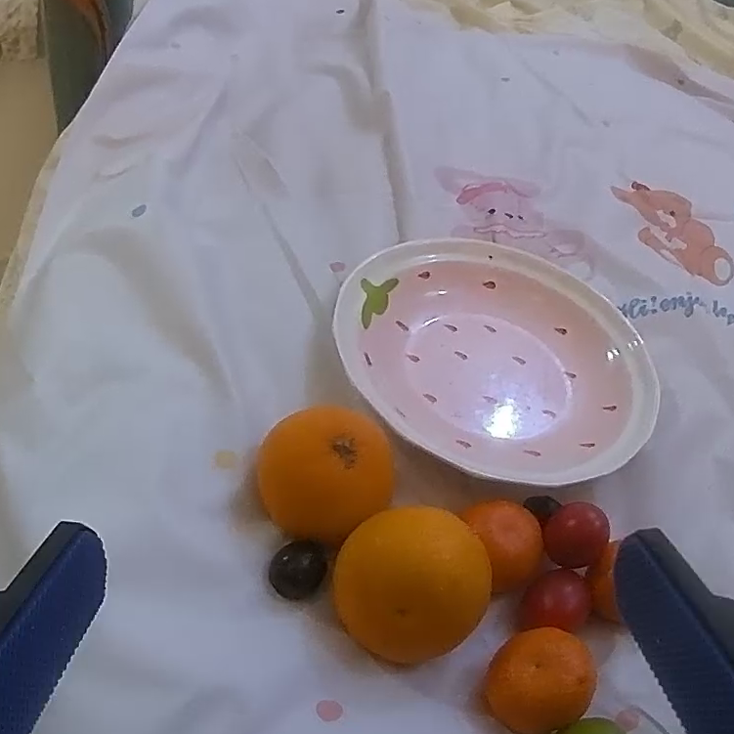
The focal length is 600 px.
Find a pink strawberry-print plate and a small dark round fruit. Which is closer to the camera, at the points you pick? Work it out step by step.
Pink strawberry-print plate: pixel (481, 351), depth ≈ 37.1 cm
Small dark round fruit: pixel (296, 571), depth ≈ 23.5 cm
Compare the depths: 23.5 < 37.1
Closer to the camera: small dark round fruit
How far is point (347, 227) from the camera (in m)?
0.42
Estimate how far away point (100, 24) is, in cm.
44.8
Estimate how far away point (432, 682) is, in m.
0.21
